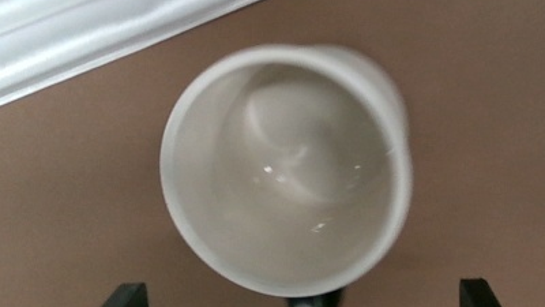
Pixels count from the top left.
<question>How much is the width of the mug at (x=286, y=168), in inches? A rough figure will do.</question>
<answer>approx. 5 inches</answer>
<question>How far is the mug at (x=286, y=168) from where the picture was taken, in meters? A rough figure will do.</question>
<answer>approx. 0.28 meters</answer>
